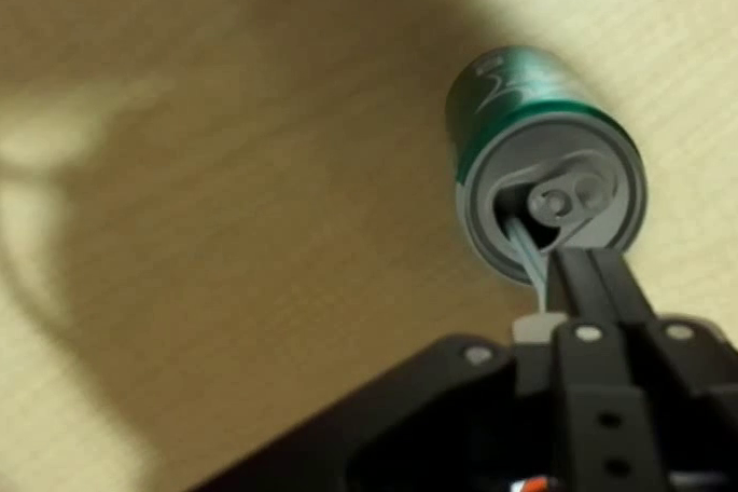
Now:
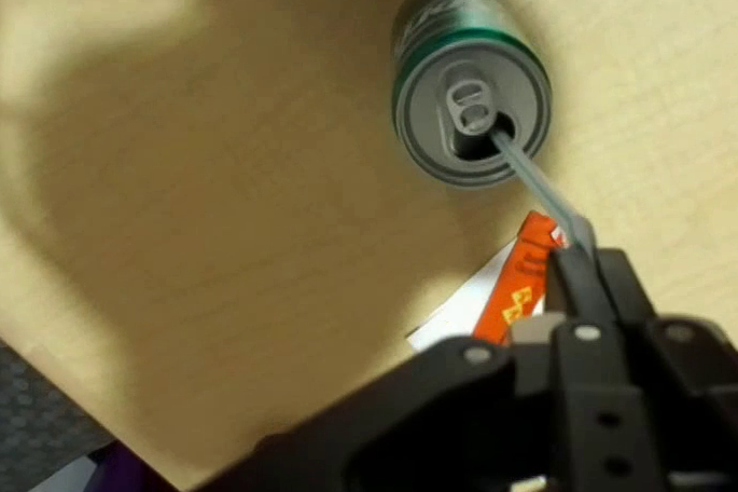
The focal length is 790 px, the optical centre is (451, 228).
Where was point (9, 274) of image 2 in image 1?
[13, 435]
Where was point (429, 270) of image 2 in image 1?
hidden
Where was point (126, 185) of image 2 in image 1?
[143, 343]
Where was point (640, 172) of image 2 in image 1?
hidden
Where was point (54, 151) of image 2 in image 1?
[67, 308]
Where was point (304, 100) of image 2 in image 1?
[336, 256]
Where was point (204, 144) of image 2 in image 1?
[227, 300]
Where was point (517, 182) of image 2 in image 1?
hidden
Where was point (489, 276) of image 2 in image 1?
hidden
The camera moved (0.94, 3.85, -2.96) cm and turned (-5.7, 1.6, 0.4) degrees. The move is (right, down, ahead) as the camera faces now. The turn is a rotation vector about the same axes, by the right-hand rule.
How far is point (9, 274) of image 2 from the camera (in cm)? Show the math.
Same point in image 1: (13, 435)
Lens distortion: small
Without the rotation = (13, 435) rotated by (5.7, -1.6, -0.4) degrees = (-5, 359)
Parallax in y = 359 - 274 = 85 px
Pixels from centre = 359 - 228 = 131 px
Depth = (focal length · move down - pixels from centre · move ahead) / parallax = (790 · 3.85 - 131 · (-2.96)) / 85 = (3041.5 - (-387.76)) / 85 = 3429.26 / 85 = 40.3 cm
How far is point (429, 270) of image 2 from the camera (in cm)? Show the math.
Same point in image 1: hidden, so can't triangulate
Estimated depth ≈ 41.8 cm
